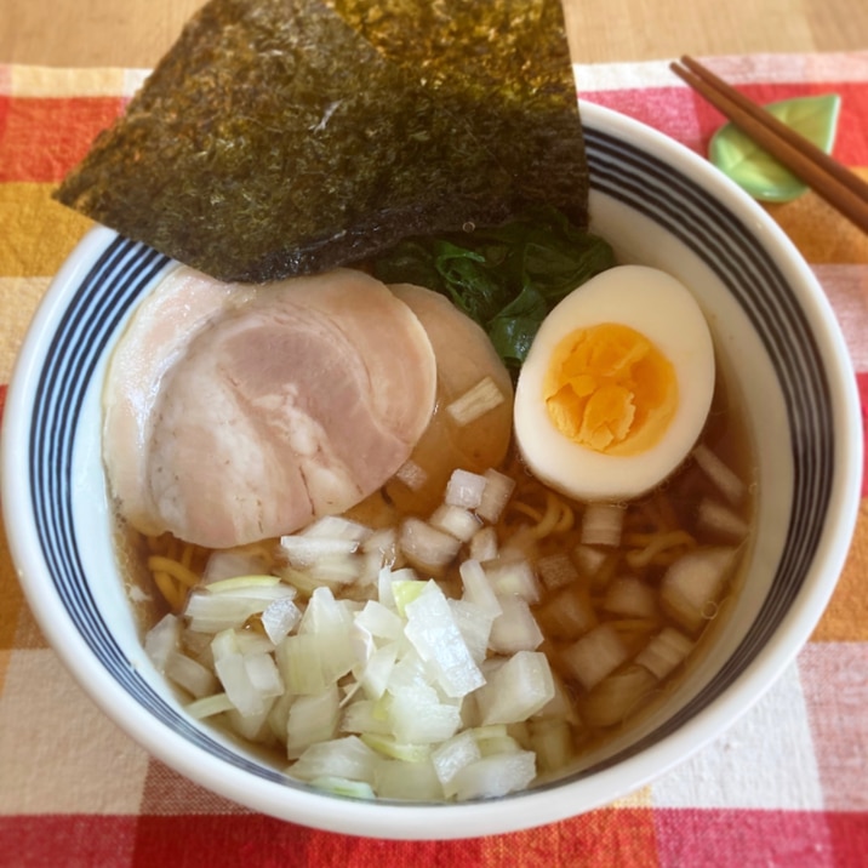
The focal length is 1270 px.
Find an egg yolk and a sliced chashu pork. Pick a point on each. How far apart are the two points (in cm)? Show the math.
Egg yolk: pixel (610, 389), depth: about 30.0 cm
Sliced chashu pork: pixel (272, 410), depth: about 30.7 cm
Offset across the image: about 8.1 cm
Depth offset = 30.7 - 30.0 = 0.7 cm
Straight-line distance = sqrt(offset across the image^2 + depth offset^2) = sqrt(8.1^2 + 0.7^2) = 8.1 cm
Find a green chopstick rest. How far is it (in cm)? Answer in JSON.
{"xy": [761, 161], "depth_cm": 34.2}
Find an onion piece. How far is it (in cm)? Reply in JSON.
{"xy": [441, 643], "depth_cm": 26.7}
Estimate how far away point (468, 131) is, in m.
0.288
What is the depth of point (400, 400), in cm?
31.1
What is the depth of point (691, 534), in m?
0.302
